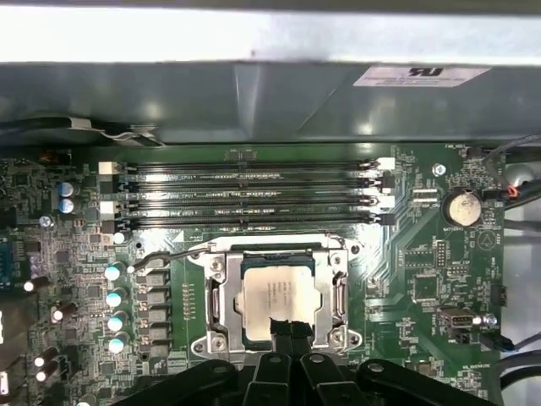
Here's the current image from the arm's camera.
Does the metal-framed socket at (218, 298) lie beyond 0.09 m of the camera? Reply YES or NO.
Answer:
YES
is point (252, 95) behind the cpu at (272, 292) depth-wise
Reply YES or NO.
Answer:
NO
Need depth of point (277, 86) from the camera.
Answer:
9.3 cm.
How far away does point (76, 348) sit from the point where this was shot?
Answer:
That's 19.4 cm.
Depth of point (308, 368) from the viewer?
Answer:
Roughly 10.9 cm.
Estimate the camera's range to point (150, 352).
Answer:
19.8 cm from the camera.
